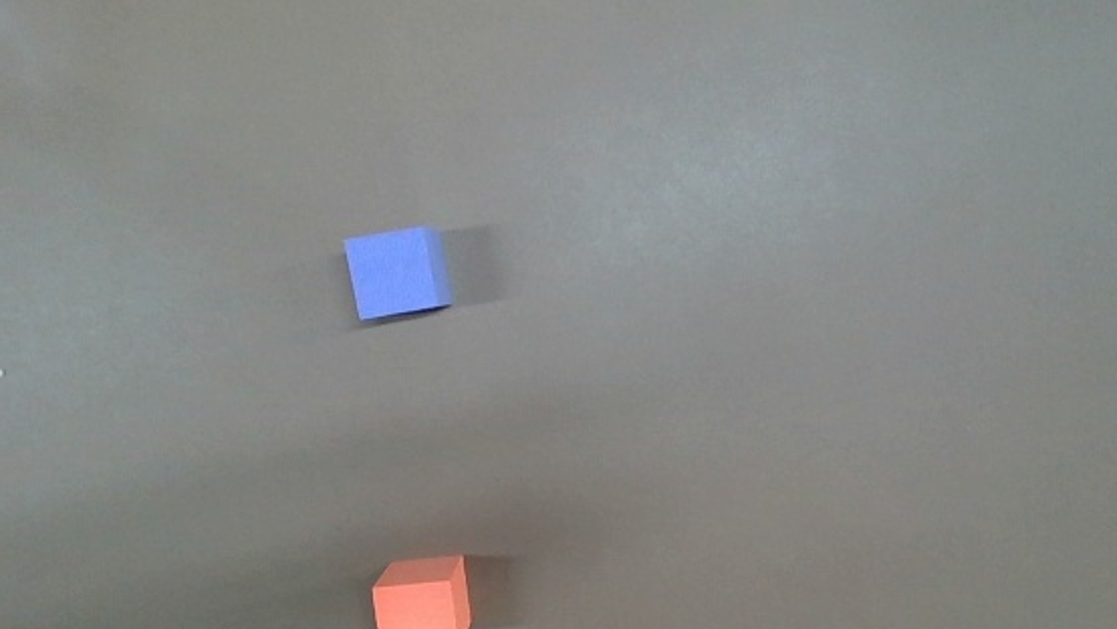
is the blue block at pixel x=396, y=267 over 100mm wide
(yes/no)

no

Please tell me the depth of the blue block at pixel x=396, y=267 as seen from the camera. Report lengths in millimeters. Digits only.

574

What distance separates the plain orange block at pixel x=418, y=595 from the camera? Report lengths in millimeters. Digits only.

605

